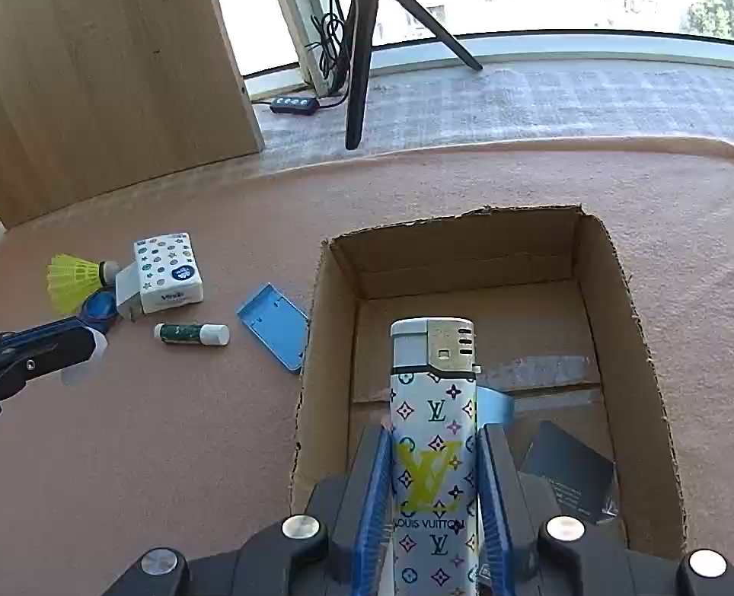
**Question:** Determine the additional camera distance of pixel <640, 199> over pixel <121, 552>.
A: 3 cm
B: 1 cm
C: 2 cm
D: 6 cm
**Answer:** D

**Question:** Which is closer to where the photo was taken from, pixel <86, 158> or pixel <627, 455>?
A: pixel <86, 158>
B: pixel <627, 455>
**Answer:** B

**Question:** I need the depth offset of pixel <200, 413> relative to pixel <576, 237>, please.
A: 5 cm
B: 8 cm
C: 3 cm
**Answer:** A

**Question:** Compute the depth of pixel <587, 87> in camera coordinates.
A: 21 cm
B: 94 cm
C: 44 cm
**Answer:** C

